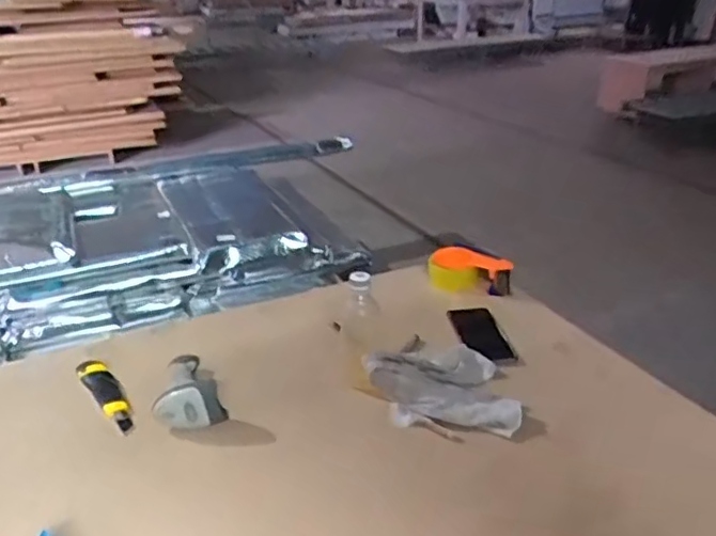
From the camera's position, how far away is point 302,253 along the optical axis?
92.15 inches

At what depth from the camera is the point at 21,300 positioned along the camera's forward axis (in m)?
1.946

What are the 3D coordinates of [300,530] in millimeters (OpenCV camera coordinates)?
(-63, 291, 697)

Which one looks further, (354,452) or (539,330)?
(539,330)

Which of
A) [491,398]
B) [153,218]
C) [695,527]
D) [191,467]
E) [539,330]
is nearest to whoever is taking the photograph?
[695,527]

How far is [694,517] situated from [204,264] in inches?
66.43

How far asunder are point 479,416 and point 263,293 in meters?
1.539

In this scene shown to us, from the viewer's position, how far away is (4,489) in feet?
2.470

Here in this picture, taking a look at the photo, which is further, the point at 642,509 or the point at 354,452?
the point at 354,452

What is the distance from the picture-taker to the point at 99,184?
261.4cm

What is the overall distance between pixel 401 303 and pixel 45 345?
137.2 centimetres

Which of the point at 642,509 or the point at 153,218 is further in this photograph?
the point at 153,218

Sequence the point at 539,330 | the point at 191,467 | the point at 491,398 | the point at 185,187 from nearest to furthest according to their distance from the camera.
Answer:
1. the point at 191,467
2. the point at 491,398
3. the point at 539,330
4. the point at 185,187

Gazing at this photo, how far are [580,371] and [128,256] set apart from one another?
5.162 ft

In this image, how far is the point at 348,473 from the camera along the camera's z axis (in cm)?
79.0

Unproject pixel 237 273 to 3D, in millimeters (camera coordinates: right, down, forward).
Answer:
(-420, 21, 2197)

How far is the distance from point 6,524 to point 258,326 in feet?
1.572

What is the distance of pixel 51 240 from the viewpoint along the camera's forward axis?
1978mm

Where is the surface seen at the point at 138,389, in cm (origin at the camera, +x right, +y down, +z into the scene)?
(-32.3, 17.8, 92.3)

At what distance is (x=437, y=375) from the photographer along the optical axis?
3.058ft

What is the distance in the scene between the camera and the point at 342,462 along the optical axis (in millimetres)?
806

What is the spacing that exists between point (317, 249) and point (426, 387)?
1.489 metres

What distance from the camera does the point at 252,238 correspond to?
219.5cm
